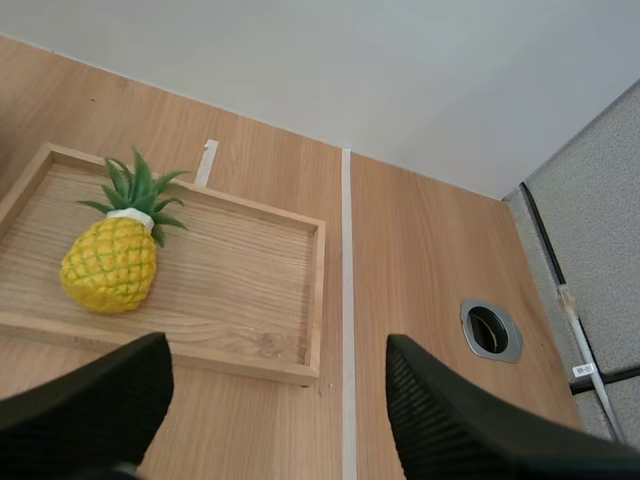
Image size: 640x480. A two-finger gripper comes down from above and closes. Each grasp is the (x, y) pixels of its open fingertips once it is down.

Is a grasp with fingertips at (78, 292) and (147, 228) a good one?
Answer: No

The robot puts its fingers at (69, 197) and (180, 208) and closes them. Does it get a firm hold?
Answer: Yes

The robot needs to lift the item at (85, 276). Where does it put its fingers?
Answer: [[83, 223], [170, 241]]

